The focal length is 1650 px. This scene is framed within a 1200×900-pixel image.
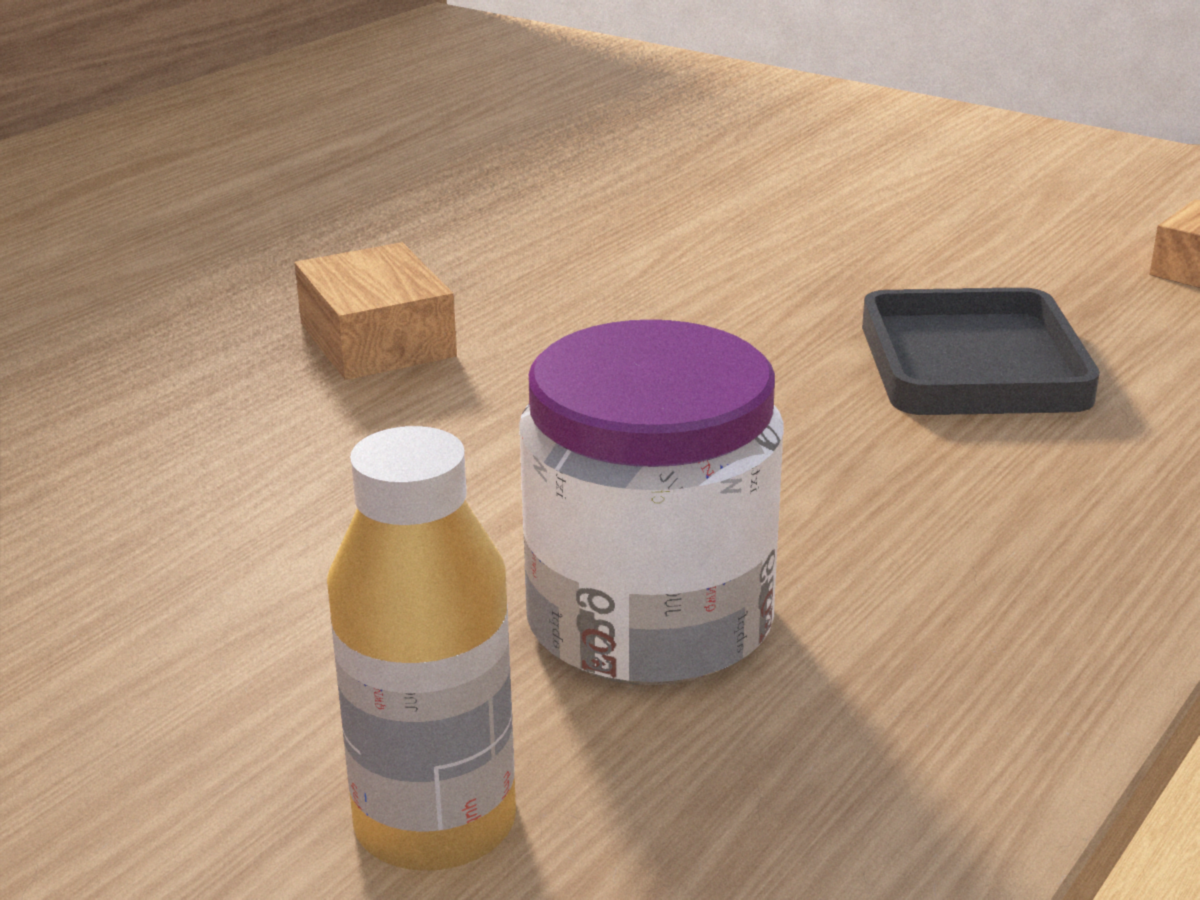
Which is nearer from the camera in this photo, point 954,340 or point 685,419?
point 685,419

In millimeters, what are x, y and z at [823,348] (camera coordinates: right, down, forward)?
(105, -48, 777)

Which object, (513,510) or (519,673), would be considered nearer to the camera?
(519,673)

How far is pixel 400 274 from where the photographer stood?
2.546 feet

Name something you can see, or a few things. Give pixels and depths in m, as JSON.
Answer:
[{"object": "bottle", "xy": [422, 657], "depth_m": 0.441}, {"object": "tray", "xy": [977, 352], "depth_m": 0.765}]

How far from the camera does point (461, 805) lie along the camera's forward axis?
0.469 m

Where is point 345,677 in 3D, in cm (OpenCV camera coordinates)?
(-7.0, 6.3, 45.6)

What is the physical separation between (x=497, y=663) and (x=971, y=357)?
0.376 meters

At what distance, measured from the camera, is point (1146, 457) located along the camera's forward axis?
2.244 ft

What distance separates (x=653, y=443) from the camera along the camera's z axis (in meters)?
0.505

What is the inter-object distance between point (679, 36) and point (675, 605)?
337.2 cm

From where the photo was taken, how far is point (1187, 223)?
2.743 feet

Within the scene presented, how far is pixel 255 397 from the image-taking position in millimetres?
738

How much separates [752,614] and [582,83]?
67.5cm

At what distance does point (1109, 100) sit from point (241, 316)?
3.265m

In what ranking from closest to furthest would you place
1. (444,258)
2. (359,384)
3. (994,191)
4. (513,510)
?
(513,510) < (359,384) < (444,258) < (994,191)

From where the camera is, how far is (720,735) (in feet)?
1.738

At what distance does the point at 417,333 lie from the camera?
0.758 metres
